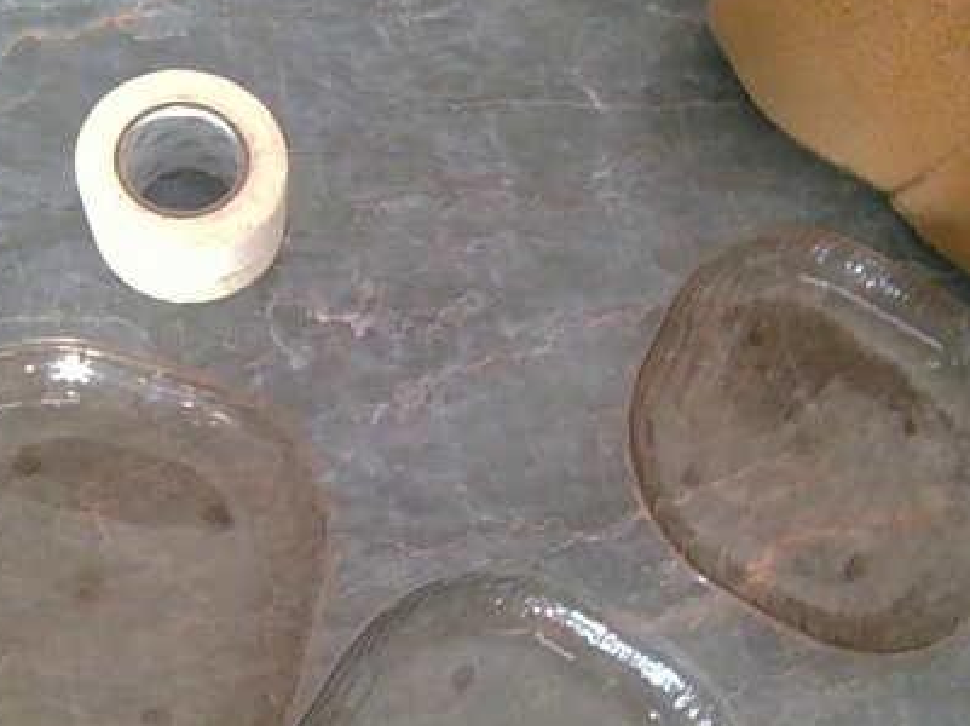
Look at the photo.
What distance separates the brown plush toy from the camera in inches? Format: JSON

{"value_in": 12}

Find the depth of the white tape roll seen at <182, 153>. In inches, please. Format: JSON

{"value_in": 13}

